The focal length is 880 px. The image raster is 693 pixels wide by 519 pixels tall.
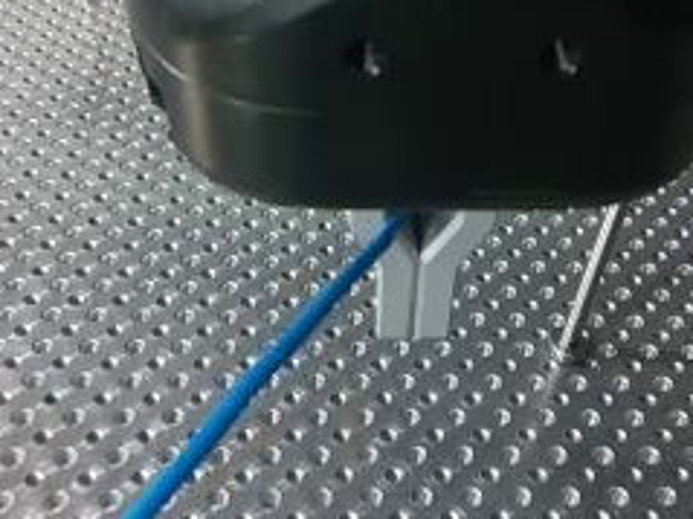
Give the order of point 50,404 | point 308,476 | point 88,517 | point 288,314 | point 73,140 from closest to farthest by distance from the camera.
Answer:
point 88,517
point 308,476
point 50,404
point 288,314
point 73,140

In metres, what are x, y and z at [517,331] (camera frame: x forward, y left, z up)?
(0.422, -0.082, -0.035)

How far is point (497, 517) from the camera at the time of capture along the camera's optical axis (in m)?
0.345

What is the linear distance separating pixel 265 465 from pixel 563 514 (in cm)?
12.0

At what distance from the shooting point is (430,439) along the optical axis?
372mm

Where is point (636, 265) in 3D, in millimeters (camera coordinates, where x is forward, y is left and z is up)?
(468, -154, -3)

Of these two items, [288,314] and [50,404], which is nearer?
[50,404]

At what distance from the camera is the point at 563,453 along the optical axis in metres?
0.370

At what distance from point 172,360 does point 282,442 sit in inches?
2.60

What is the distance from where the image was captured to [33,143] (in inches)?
20.08

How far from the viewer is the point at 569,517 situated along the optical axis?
0.346 meters

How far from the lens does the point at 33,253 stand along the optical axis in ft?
1.438

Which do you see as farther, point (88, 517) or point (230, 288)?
point (230, 288)

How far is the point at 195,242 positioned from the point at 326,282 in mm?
72

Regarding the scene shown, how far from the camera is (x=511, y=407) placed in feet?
1.266

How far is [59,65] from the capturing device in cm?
57.9

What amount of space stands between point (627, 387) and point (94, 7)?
0.464m

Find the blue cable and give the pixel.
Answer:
[224,418]
